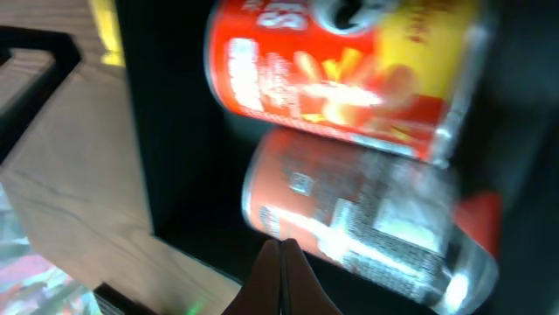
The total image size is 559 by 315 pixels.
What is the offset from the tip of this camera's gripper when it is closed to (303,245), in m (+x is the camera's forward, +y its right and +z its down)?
(0.042, 0.013, 0.008)

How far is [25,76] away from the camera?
0.389 m

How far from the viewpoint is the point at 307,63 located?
109 millimetres

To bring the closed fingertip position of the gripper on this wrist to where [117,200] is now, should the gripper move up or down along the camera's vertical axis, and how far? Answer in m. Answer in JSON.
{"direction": "down", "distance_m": 0.026}

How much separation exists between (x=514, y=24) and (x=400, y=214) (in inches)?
3.83

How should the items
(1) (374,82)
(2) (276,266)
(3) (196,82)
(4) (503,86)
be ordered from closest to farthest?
(2) (276,266) → (1) (374,82) → (4) (503,86) → (3) (196,82)

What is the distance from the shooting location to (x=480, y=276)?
10.7cm

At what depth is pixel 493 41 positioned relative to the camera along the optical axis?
0.127 meters

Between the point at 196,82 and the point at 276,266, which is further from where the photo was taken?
the point at 196,82

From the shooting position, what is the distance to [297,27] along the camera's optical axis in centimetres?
10.8

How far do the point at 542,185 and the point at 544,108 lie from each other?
1.47 inches

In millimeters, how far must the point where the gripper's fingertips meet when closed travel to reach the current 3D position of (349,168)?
54

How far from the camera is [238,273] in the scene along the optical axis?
0.574 ft

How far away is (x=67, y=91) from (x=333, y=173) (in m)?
0.366

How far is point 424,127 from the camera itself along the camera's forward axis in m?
0.100

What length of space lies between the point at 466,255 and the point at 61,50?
0.684ft

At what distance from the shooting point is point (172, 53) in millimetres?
167

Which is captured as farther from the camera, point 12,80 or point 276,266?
point 12,80

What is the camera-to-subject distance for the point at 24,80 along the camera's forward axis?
39.6 cm

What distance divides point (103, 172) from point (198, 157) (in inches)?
9.76

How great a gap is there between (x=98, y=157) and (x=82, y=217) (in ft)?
0.572

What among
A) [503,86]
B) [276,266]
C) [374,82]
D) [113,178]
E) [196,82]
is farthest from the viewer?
[113,178]

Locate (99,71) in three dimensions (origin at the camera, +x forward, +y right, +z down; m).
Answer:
(0.295, -0.187, -0.089)

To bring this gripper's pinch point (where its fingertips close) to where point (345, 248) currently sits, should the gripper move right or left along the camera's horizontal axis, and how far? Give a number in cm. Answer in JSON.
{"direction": "right", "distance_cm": 3.0}

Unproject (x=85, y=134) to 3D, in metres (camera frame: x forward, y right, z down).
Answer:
(0.361, -0.246, -0.028)

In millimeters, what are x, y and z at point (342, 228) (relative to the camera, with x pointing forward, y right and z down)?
(122, 28, 31)

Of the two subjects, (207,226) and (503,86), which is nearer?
(503,86)
